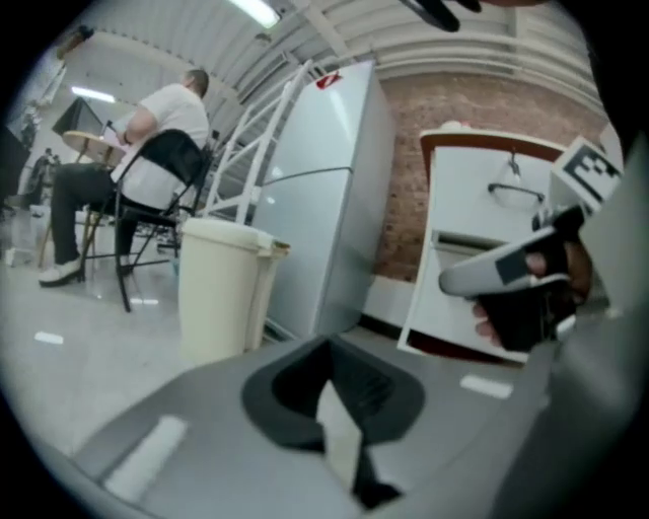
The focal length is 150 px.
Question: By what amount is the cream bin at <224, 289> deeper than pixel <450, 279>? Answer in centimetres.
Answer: 18.8 centimeters

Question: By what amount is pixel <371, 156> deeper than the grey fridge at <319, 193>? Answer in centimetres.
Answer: 8.9 centimeters

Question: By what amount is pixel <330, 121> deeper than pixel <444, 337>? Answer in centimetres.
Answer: 26.0 centimeters

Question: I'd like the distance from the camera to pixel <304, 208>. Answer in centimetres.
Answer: 52.6 centimeters

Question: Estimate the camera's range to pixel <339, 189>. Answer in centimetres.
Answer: 45.6 centimeters

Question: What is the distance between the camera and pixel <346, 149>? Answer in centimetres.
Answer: 45.8 centimeters

